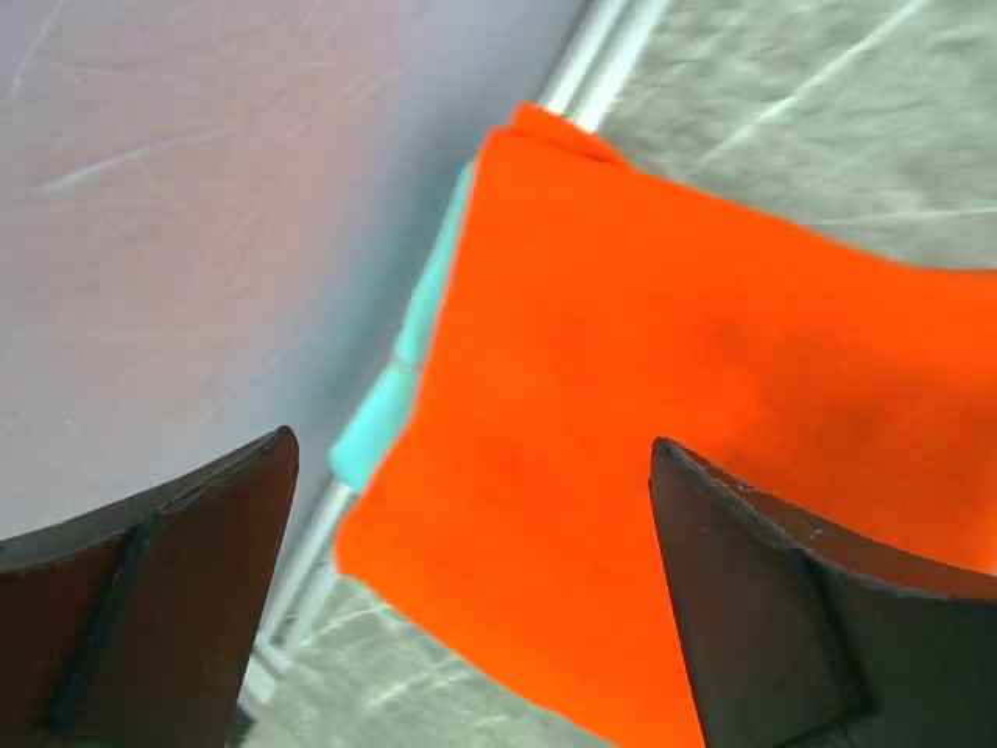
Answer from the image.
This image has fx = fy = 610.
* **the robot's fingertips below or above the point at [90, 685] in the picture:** above
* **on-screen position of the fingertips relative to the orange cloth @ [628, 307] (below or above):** below
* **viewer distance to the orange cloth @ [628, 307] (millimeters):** 238
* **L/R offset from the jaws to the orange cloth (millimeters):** right 56
